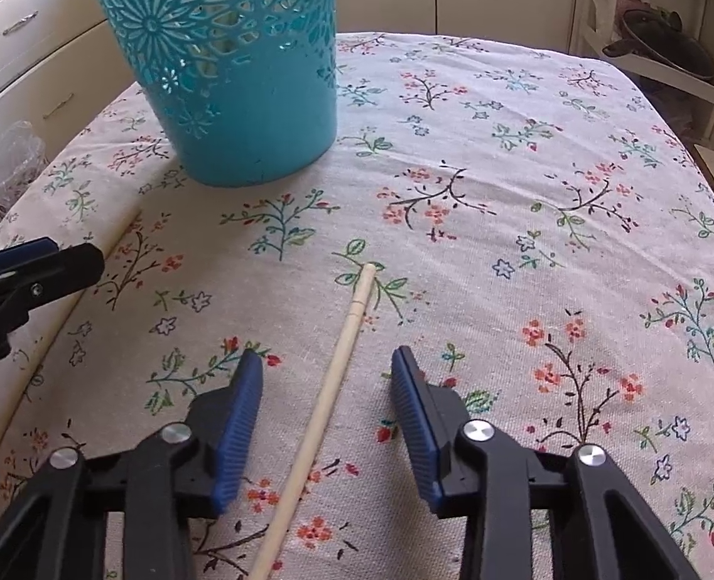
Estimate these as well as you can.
Relative to the camera, the flat chopstick at pixel x=57, y=321 sits at a depth of 149mm.
The distance from the camera to pixel x=488, y=221 is 169mm.
From where the picture was taken, pixel x=436, y=53 is about 285mm away.
Between the flat chopstick at pixel x=57, y=321 and pixel x=216, y=523, the distance is 128mm.
The camera is separated from pixel x=366, y=577 by 90mm.
The depth of pixel x=216, y=523 is 101mm.
Measured from the camera, pixel x=252, y=540 is 98mm away.
The distance between the lens and pixel x=363, y=293 is 150mm.
